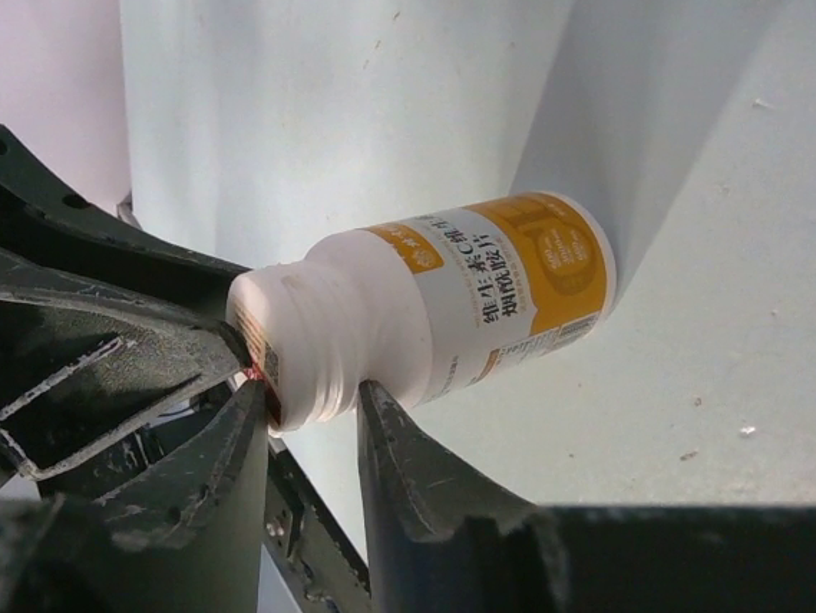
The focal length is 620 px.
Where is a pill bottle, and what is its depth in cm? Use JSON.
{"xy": [420, 302], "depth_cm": 14.5}
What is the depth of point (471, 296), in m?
0.151
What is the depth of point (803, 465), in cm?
14.8
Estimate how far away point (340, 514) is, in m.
0.385
